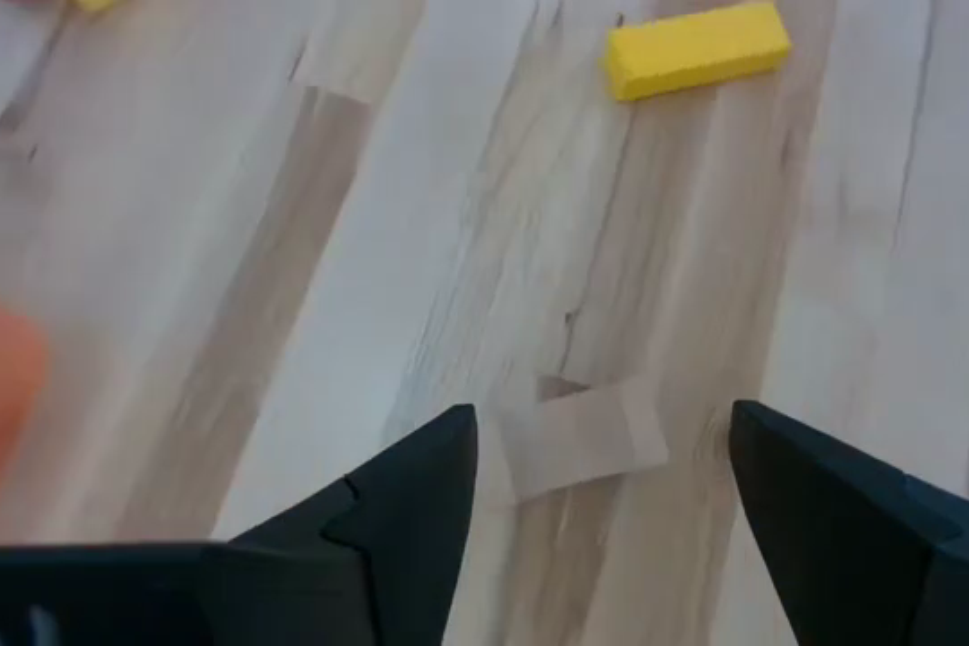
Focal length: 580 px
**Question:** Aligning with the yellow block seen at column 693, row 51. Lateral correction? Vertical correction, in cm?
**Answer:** right by 4.8 centimetres, then up by 8.1 centimetres

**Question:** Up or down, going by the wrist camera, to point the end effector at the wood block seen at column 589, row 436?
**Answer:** down

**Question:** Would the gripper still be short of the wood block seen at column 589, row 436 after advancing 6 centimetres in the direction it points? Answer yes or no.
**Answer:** yes

